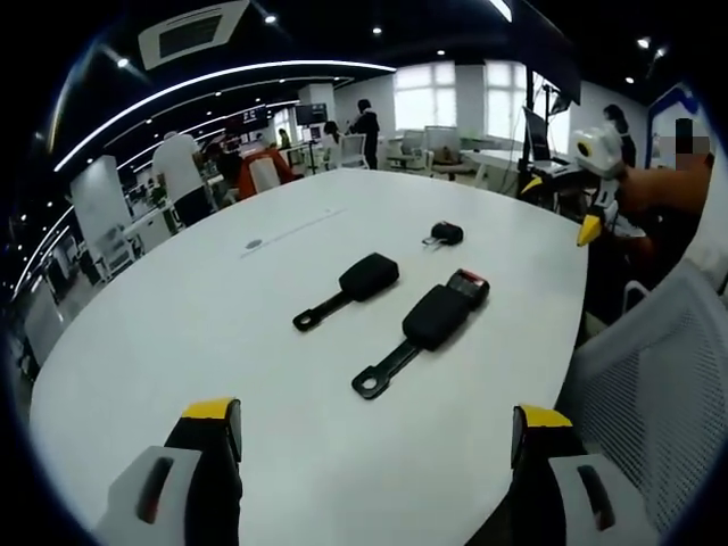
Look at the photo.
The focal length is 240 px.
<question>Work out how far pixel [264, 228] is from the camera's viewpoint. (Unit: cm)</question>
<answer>about 54.2 centimetres</answer>
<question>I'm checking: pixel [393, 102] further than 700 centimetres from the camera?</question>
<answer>no</answer>
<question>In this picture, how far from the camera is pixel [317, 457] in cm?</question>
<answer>about 15.8 centimetres</answer>
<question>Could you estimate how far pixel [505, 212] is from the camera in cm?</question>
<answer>about 53.7 centimetres</answer>
